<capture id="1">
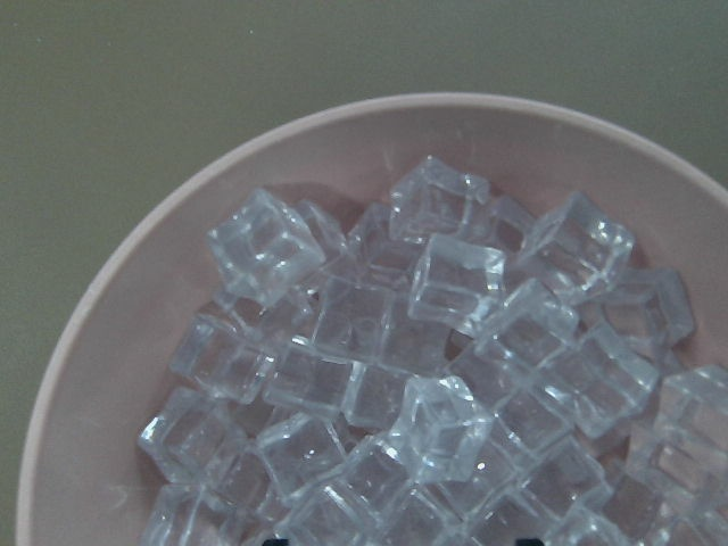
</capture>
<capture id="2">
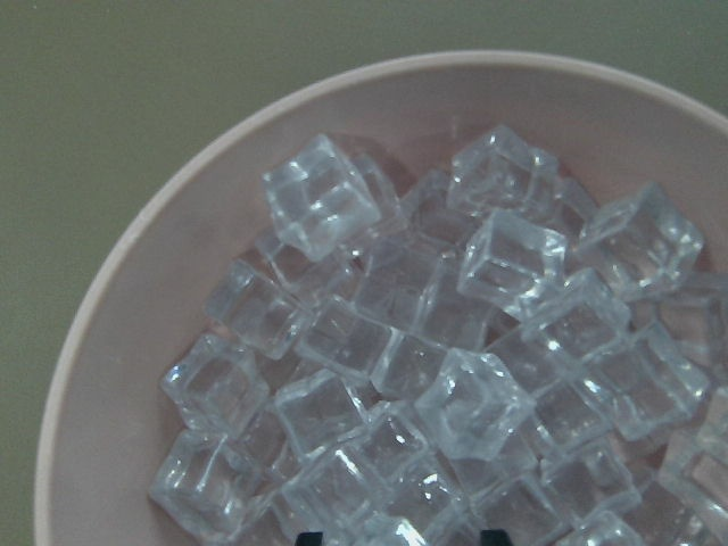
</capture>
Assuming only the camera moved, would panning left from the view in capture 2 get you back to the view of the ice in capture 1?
yes
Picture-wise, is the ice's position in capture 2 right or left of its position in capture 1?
left
